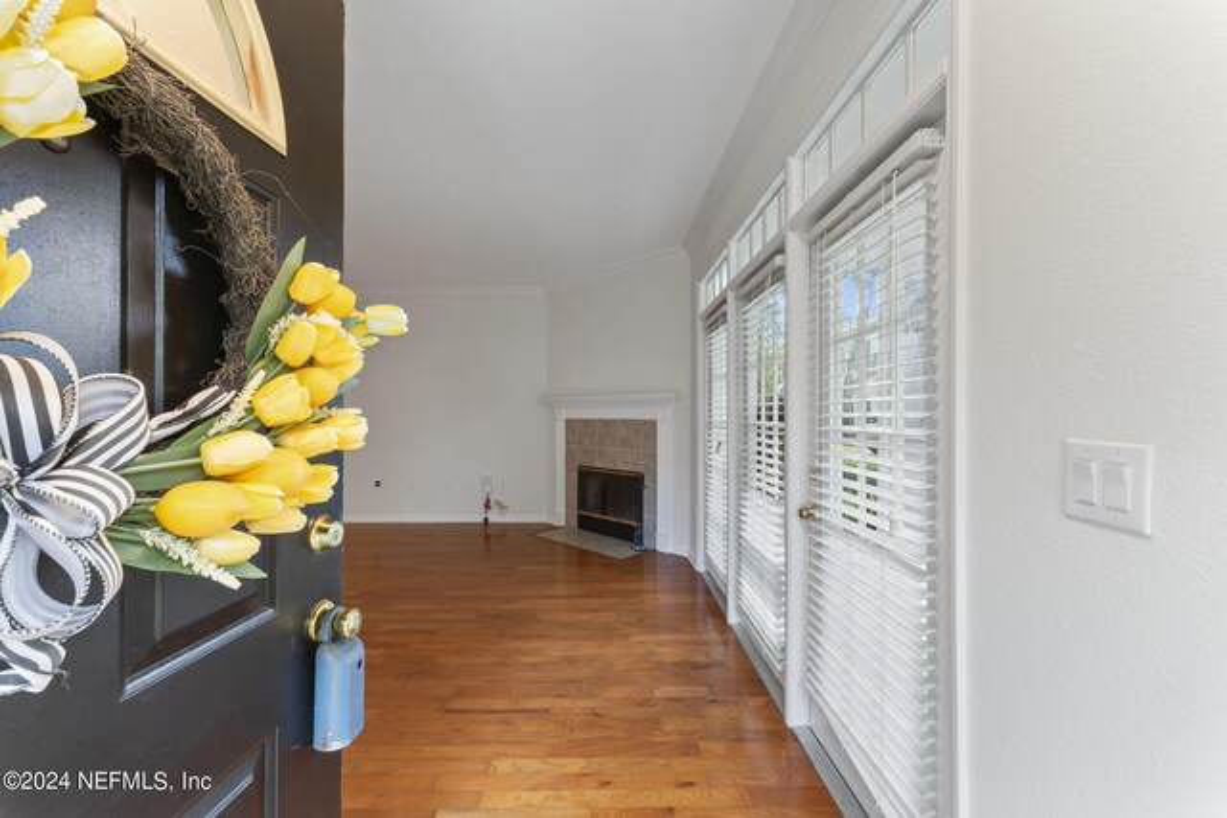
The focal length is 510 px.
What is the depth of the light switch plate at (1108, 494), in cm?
75.1
